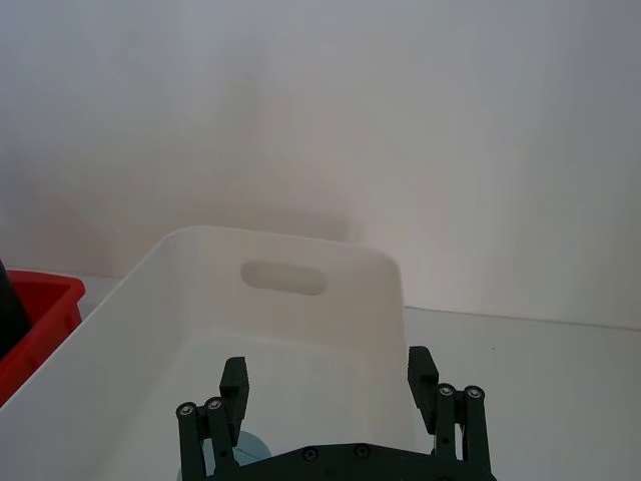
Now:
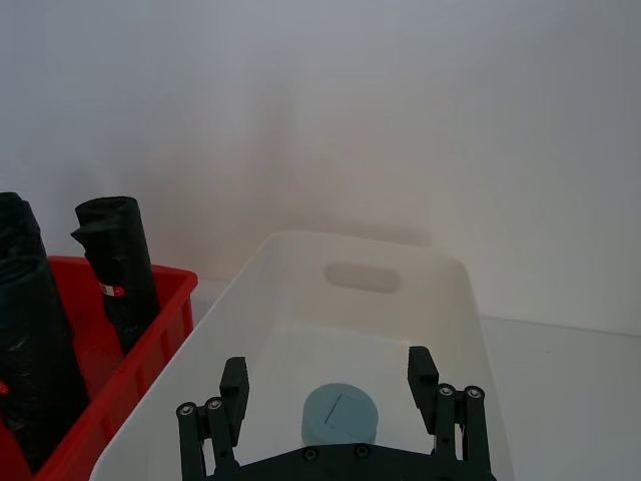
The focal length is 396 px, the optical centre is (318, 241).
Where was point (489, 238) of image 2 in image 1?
[428, 228]
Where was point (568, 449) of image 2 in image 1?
[502, 465]
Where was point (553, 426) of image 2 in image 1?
[489, 438]
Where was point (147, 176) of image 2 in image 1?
[27, 159]
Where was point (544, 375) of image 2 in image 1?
[483, 377]
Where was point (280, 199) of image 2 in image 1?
[191, 186]
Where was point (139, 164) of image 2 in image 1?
[15, 144]
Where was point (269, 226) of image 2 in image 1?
[181, 217]
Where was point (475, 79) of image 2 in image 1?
[408, 44]
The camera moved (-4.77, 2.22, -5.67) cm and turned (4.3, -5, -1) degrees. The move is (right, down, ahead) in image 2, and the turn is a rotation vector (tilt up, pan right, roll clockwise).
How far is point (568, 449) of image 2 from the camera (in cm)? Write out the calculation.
In image 1: (502, 465)
Lens distortion: small
Corrected for the turn = (502, 465) rotated by (-4.3, 5, 1) degrees = (552, 522)
Parallax in y = 522 - 449 = 73 px
Pixels from centre = 522 - 241 = 281 px
Depth = (focal length * move down - pixels from centre * move ahead) / parallax = (396 * 2.22 - 281 * (-5.67)) / 73 = (879.12 - (-1593.27)) / 73 = 2472.39 / 73 = 33.9 cm
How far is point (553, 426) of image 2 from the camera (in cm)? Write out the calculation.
In image 1: (489, 438)
Lens distortion: small
Corrected for the turn = (489, 438) rotated by (-4.3, 5, 1) degrees = (536, 490)
Parallax in y = 490 - 426 = 64 px
Pixels from centre = 490 - 241 = 249 px
Depth = (focal length * move down - pixels from centre * move ahead) / parallax = (396 * 2.22 - 249 * (-5.67)) / 64 = (879.12 - (-1411.83)) / 64 = 2290.95 / 64 = 35.8 cm
